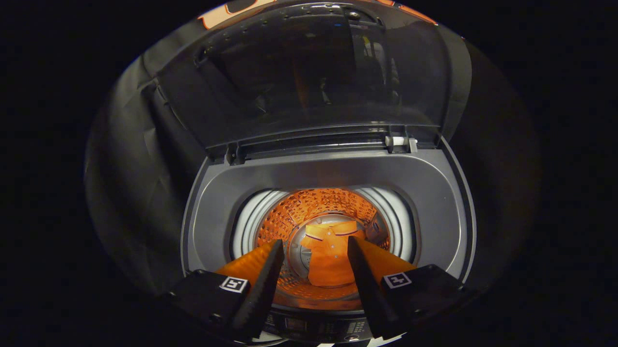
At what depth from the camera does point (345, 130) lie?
0.612ft

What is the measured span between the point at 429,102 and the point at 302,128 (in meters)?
0.17

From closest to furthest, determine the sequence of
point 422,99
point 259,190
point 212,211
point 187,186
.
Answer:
point 422,99
point 212,211
point 259,190
point 187,186

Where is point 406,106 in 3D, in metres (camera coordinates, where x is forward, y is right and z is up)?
(0.147, 0.114, 0.094)

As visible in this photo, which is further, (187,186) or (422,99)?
(187,186)

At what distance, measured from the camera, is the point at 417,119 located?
155 mm

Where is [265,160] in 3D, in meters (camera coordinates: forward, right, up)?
(0.219, -0.062, 0.021)

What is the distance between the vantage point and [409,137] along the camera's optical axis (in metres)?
0.17

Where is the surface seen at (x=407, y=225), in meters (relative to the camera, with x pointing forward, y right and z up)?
(0.181, 0.138, -0.083)

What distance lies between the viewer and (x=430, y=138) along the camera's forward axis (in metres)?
0.17

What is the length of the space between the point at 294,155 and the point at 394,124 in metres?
0.14

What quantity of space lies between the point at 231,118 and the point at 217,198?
14.8 cm

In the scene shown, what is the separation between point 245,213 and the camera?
0.832 ft

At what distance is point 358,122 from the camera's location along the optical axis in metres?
0.18

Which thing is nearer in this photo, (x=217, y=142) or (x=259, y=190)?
(x=217, y=142)

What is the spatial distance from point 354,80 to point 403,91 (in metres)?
0.06

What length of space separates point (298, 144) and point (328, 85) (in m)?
0.10

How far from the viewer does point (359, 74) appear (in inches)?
5.24

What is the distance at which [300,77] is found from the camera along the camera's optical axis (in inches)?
5.74

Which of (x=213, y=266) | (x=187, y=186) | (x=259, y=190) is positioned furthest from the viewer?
(x=187, y=186)

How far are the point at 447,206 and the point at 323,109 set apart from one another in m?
0.19

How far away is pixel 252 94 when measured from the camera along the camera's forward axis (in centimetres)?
16.6

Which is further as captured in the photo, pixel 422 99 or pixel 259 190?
pixel 259 190
